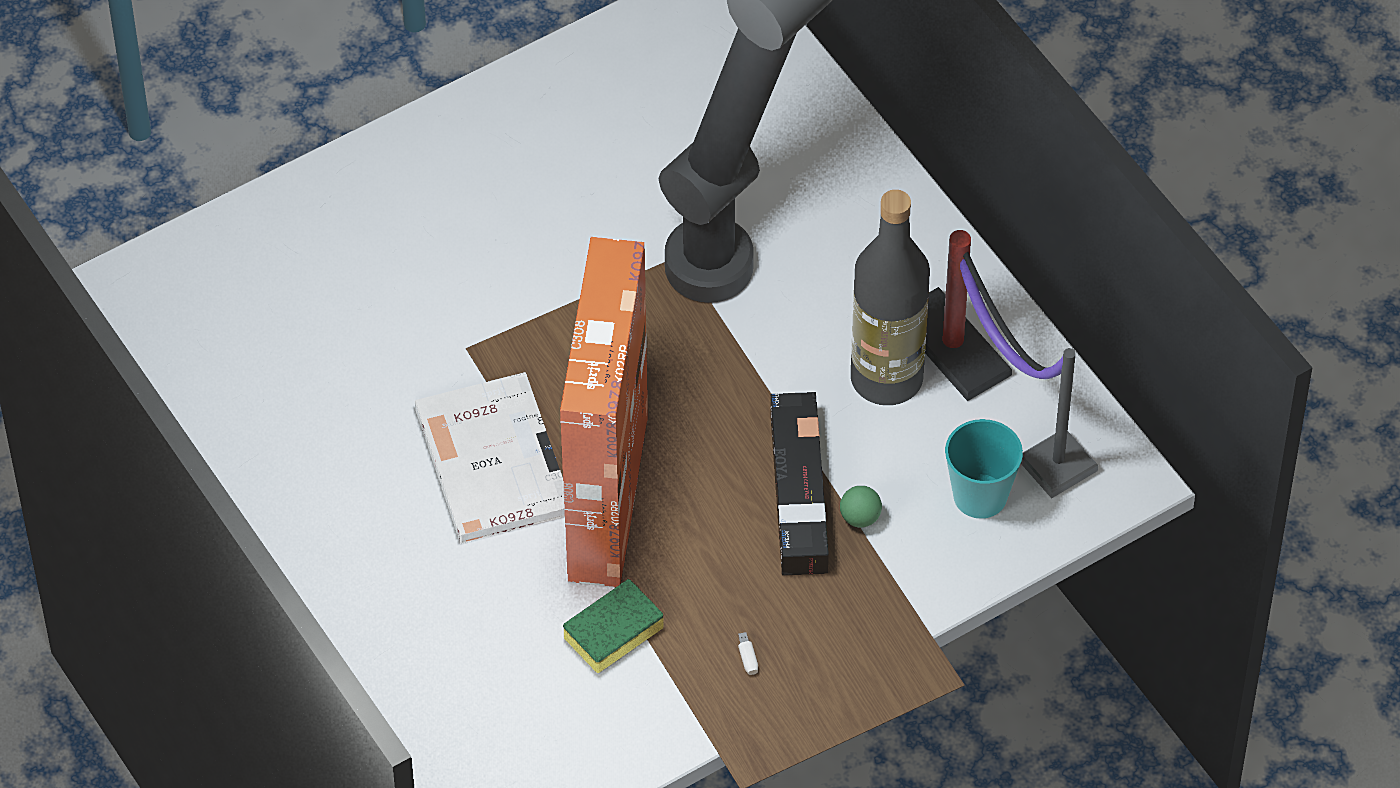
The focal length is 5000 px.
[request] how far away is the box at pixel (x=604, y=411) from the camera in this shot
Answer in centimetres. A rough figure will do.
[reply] 479
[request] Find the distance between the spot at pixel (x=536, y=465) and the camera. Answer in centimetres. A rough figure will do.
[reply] 511
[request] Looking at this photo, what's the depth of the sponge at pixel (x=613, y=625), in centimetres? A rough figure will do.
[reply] 499
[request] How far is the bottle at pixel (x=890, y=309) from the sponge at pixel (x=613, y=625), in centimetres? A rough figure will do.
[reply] 42
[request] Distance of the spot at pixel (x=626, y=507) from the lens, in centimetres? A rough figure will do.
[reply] 502
